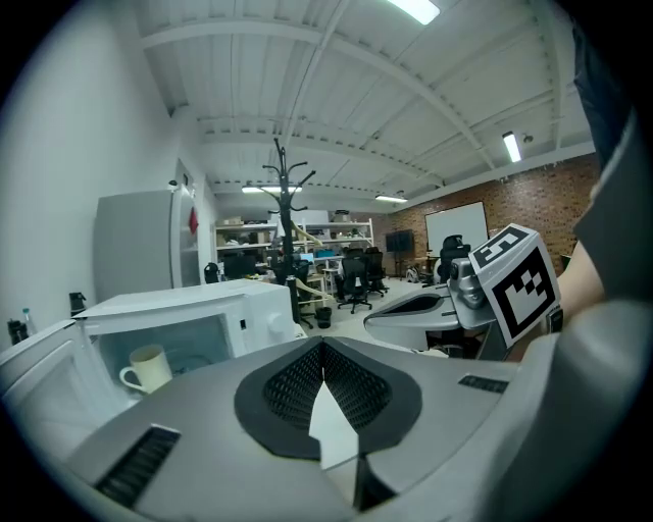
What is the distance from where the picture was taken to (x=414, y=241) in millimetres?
4643

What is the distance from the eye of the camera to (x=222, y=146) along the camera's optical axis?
5.584 feet

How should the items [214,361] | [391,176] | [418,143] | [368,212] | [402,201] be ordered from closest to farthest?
1. [214,361]
2. [418,143]
3. [391,176]
4. [402,201]
5. [368,212]

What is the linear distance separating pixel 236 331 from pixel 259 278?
2.487 meters

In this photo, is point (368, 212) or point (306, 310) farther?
point (368, 212)

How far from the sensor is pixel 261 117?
149.7 cm

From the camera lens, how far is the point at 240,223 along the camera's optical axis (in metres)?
2.877

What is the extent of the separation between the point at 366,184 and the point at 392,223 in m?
2.339

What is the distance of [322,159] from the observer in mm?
2668

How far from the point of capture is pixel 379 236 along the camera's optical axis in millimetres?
5396

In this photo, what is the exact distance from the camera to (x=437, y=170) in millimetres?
3030

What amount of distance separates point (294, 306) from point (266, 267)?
1992 millimetres

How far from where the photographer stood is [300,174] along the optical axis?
10.387 ft

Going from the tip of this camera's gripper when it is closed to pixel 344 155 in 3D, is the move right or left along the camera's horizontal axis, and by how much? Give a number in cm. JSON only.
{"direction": "right", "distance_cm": 38.2}

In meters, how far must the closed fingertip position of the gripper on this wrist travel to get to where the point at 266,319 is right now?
0.232

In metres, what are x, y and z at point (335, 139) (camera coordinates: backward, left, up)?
(-2.112, -0.216, 1.857)

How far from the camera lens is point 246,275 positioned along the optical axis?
2821mm

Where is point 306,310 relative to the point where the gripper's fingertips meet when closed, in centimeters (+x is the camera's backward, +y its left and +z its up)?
(-261.4, 28.5, -96.4)

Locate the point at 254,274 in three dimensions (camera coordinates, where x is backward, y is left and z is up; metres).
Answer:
(-2.889, 1.325, -0.387)

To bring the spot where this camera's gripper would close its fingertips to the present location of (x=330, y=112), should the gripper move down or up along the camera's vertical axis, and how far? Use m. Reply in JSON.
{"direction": "up", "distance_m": 1.898}

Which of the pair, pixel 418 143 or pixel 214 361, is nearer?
pixel 214 361

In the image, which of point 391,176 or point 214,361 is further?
point 391,176

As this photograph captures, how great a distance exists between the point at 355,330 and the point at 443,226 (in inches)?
97.92

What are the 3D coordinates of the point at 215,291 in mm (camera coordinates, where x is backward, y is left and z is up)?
(-318, 250, -85)

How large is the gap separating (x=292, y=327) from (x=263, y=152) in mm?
2830

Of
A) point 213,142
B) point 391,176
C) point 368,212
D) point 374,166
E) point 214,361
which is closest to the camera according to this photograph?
point 214,361

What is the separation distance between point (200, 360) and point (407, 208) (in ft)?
19.581
